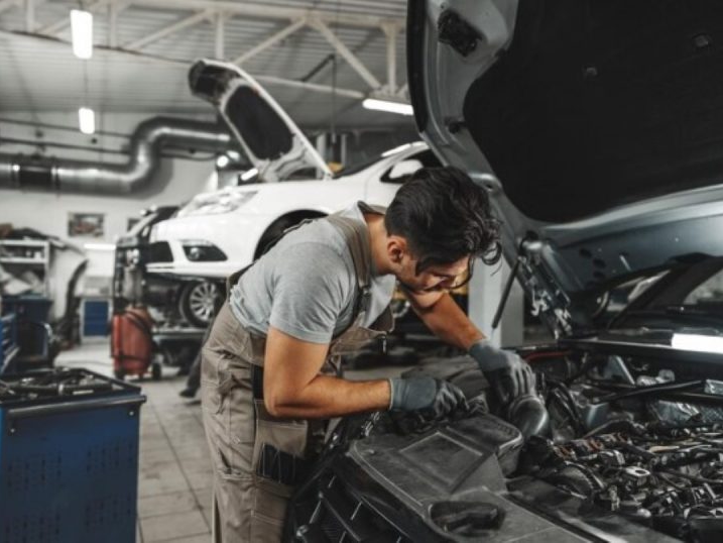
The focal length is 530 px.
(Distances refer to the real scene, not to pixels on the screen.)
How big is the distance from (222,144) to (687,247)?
9810 millimetres

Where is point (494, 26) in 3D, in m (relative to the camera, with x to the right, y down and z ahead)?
(0.31, -0.57, 1.24)

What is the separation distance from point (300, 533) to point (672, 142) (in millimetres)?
1255

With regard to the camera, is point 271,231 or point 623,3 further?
point 271,231

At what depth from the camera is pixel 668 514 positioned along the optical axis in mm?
843

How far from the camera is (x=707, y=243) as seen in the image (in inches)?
56.2

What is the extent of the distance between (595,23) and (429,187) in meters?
0.52

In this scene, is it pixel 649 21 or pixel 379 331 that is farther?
pixel 379 331

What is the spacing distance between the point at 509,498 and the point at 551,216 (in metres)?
1.08

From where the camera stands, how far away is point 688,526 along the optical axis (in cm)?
81

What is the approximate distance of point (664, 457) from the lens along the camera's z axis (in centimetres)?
108

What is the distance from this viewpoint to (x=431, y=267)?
116 cm

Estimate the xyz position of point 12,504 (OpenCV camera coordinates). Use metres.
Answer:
(-1.06, 0.70, 1.63)

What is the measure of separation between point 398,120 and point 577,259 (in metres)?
9.71

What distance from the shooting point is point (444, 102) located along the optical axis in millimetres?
1560

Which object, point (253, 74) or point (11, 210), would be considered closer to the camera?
point (253, 74)

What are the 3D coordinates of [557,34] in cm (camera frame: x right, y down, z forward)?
(45, -55, 123)

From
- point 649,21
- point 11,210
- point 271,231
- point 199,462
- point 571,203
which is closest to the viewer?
point 649,21

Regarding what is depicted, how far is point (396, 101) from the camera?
6826 millimetres

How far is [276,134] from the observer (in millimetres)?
4479

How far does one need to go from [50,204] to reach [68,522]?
33.7 ft

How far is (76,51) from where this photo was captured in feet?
17.6

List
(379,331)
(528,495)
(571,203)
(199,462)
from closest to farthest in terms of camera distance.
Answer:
(528,495) < (379,331) < (571,203) < (199,462)
